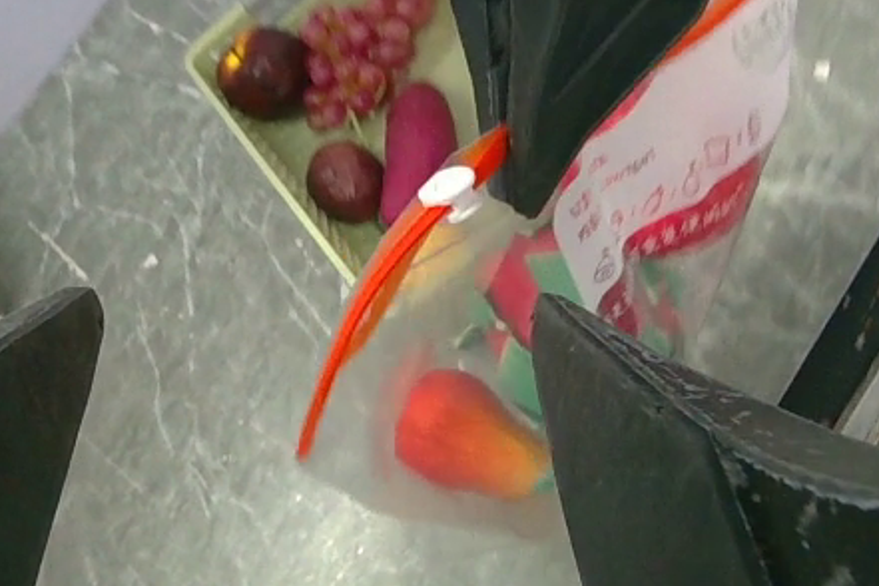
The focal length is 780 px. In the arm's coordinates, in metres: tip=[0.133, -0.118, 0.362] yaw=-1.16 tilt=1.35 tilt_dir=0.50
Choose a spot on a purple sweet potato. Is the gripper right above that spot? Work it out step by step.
Purple sweet potato: at (419, 118)
Going straight down, the gripper lands at: (584, 504)
Gap right in the picture ~ -0.074 m
Gap up in the picture ~ 0.249 m
Picture right, in the arm's axes = (cos(yaw), sin(yaw)) = (cos(-1.16), sin(-1.16)) = (0.399, -0.917)
Picture up, in the arm's axes = (-sin(yaw), cos(yaw)) = (0.917, 0.399)
Move = gap right * picture right + gap up * picture up = -0.074 * (0.399, -0.917) + 0.249 * (0.917, 0.399) = (0.199, 0.167) m
New position = tip + move = (0.133, -0.118) + (0.199, 0.167) = (0.332, 0.049) m
Distance to move = sqrt(0.199**2 + 0.167**2) = 0.260 m
Lined up (within 0.02 m)? 0.260 >= 0.02, so no
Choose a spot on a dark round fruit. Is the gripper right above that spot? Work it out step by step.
Dark round fruit: at (260, 72)
Going straight down, the gripper lands at: (584, 504)
Gap right in the picture ~ -0.184 m
Gap up in the picture ~ 0.295 m
Picture right, in the arm's axes = (cos(yaw), sin(yaw)) = (cos(-1.16), sin(-1.16)) = (0.399, -0.917)
Picture up, in the arm's axes = (-sin(yaw), cos(yaw)) = (0.917, 0.399)
Move = gap right * picture right + gap up * picture up = -0.184 * (0.399, -0.917) + 0.295 * (0.917, 0.399) = (0.197, 0.286) m
New position = tip + move = (0.133, -0.118) + (0.197, 0.286) = (0.330, 0.168) m
Distance to move = sqrt(0.197**2 + 0.286**2) = 0.347 m
Lined up (within 0.02 m)? 0.347 >= 0.02, so no
